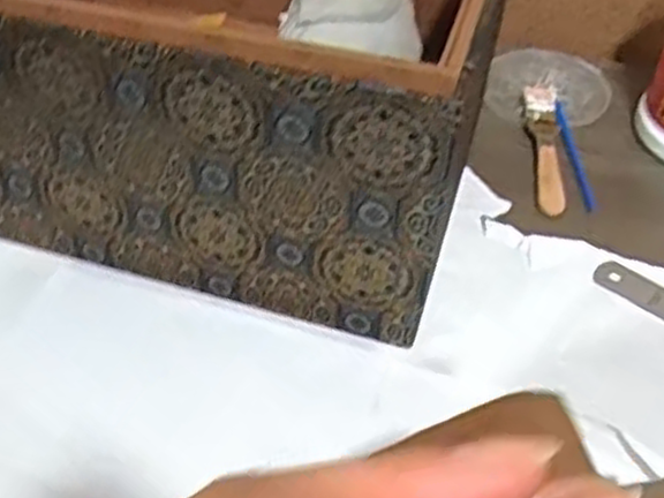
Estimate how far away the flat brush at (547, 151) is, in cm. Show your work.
Edges: (538, 84), (550, 218)
True size parallel to the image plane ≈ 10.7 cm
Size in pixels = √((550 − 538)² + (218 − 84)²) = 135 px
Focal length ≈ 840 px
Depth = focal length × true size / size in pixels = 840 × 10.7 / 135 = 66.6 cm
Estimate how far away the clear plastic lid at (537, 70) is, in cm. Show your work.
Edges: (486, 82), (612, 92)
True size parallel to the image plane ≈ 10.7 cm
Size in pixels = √((612 − 486)² + (92 − 82)²) = 126 px
Depth = focal length × true size / size in pixels = 840 × 10.7 / 126 = 71.3 cm
